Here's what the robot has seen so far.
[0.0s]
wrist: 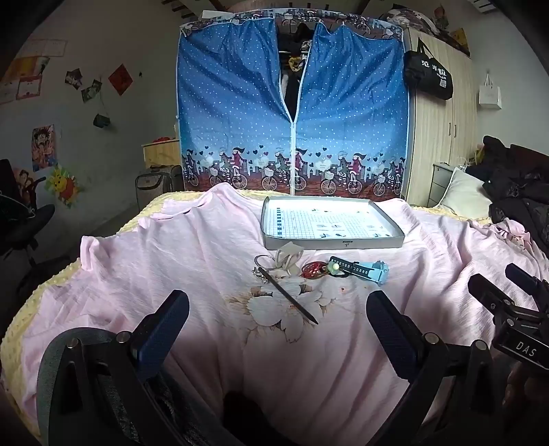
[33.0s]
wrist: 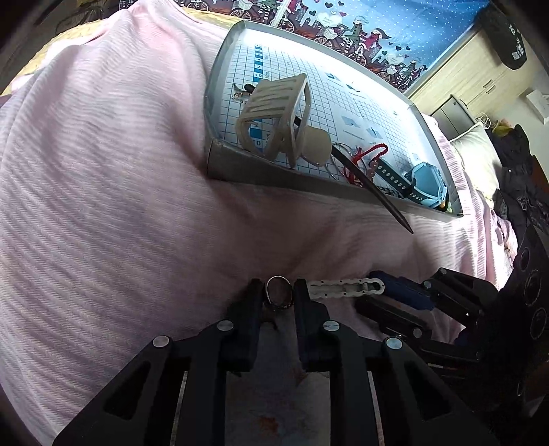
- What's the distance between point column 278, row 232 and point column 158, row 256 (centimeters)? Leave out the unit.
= 7.2
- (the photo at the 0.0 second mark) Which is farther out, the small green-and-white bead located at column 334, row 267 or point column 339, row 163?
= point column 339, row 163
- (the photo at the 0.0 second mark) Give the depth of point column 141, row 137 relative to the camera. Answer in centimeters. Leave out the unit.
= 202.1
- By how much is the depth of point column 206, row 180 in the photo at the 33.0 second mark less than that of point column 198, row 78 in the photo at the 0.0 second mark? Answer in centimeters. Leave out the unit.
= 93.0
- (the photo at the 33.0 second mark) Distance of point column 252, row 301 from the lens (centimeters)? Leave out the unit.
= 9.4
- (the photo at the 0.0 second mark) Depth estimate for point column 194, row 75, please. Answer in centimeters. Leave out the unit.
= 102.7
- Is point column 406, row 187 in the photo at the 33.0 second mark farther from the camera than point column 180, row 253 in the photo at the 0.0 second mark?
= no
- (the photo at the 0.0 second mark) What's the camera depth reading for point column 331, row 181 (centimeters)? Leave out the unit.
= 124.2
